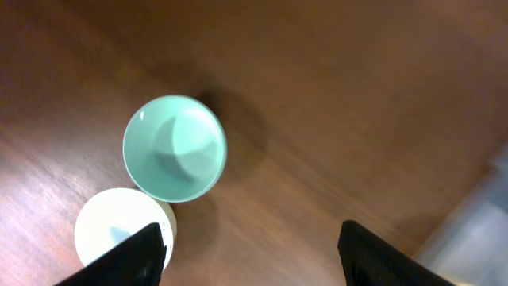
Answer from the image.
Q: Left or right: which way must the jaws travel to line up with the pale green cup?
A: Left
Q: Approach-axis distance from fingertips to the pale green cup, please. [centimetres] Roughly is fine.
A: 23 centimeters
